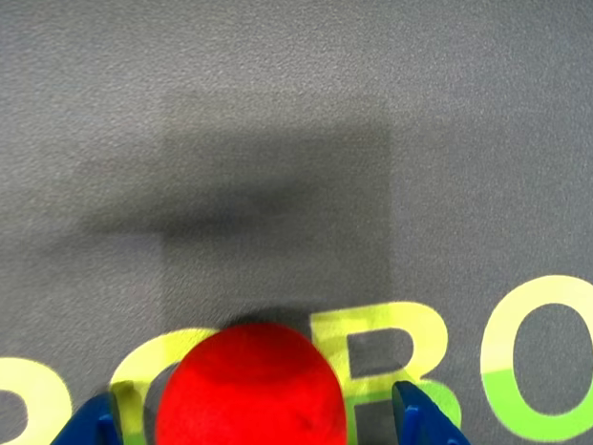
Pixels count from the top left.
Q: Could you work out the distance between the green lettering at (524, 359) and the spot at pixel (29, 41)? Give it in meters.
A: 0.145 m.
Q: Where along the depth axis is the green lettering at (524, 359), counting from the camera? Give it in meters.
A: 0.088 m.
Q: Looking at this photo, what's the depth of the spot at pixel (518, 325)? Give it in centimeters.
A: 8.8 cm.
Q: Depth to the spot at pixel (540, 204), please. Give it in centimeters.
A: 9.0 cm.
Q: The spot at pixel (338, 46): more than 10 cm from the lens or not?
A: No.
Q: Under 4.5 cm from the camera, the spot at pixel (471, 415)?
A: No.
